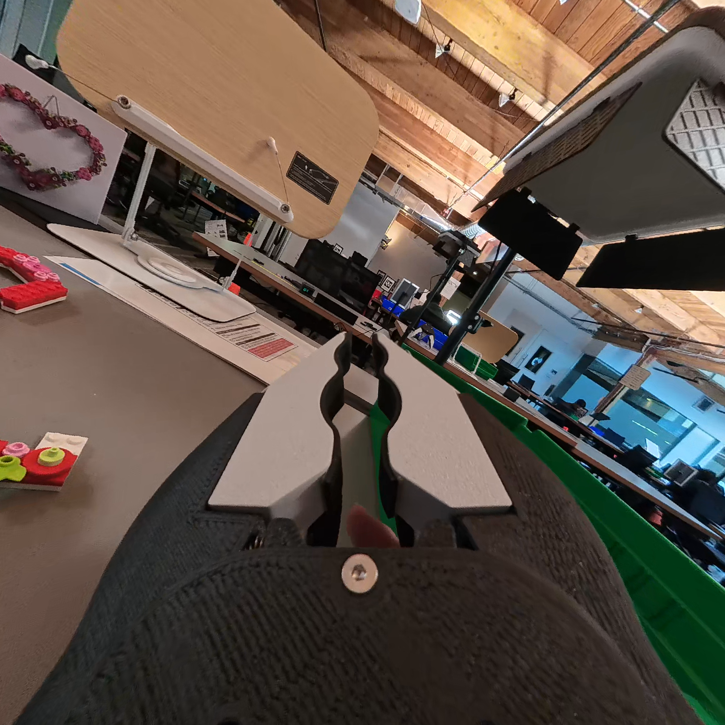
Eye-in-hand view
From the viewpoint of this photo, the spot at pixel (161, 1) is 34.4 cm away.
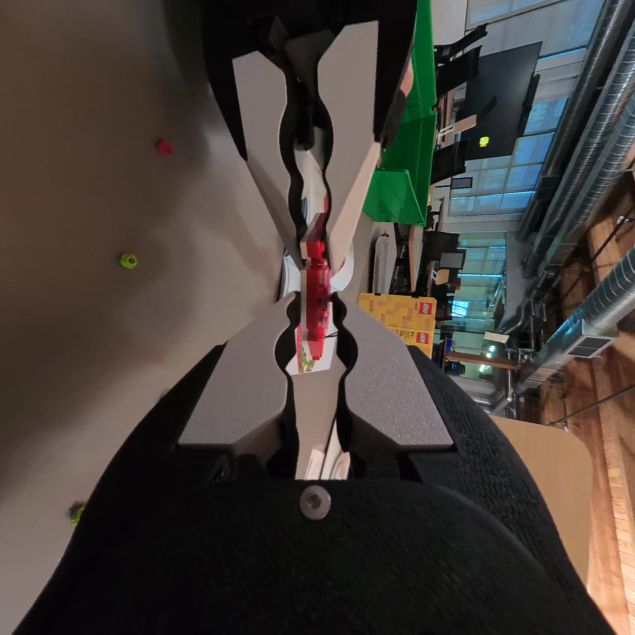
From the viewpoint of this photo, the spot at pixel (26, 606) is 11.8 cm away.
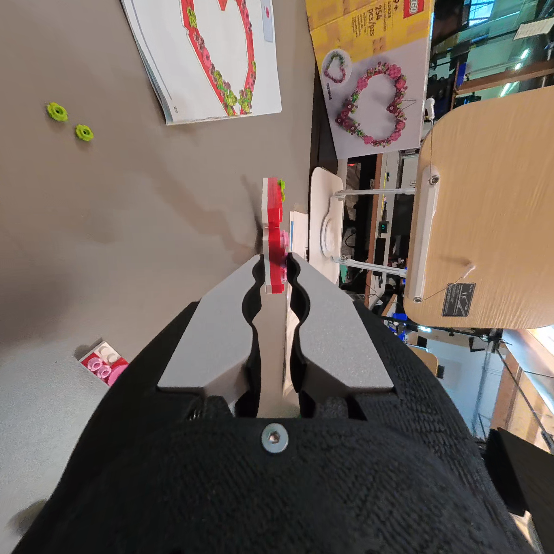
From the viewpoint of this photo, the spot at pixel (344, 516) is 4.0 cm away.
